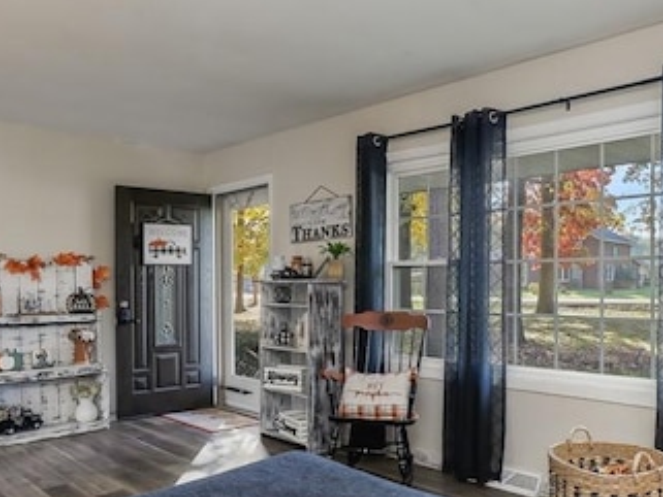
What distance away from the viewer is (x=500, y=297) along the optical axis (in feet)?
12.5

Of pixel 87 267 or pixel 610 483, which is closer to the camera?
pixel 610 483

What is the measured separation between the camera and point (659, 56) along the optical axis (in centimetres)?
328

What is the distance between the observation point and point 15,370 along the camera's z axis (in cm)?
529

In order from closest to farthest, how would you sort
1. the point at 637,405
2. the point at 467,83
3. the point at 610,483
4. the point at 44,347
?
the point at 610,483 < the point at 637,405 < the point at 467,83 < the point at 44,347

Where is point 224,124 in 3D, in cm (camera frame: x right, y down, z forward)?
(-90, -104, 547)

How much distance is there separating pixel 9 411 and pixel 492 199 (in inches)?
165

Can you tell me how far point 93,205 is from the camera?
5.92 metres

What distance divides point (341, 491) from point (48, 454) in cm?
327

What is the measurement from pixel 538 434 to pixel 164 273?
3.87 m

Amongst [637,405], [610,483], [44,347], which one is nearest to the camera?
[610,483]

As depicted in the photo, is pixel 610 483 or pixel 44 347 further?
pixel 44 347

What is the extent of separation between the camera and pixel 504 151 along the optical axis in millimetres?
3864

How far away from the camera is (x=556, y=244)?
3770 millimetres

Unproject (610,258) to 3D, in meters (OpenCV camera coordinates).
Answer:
(1.58, 0.06, 3.54)

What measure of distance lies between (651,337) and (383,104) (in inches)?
98.6

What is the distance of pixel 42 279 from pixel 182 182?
1651 millimetres

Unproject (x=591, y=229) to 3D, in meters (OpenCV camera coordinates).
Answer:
(1.51, -0.10, 3.64)

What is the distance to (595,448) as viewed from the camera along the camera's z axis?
125 inches

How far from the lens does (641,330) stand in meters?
3.39

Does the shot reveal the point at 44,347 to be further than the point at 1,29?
Yes

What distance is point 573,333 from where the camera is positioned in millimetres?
3656

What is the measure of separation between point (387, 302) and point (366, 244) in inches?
18.2
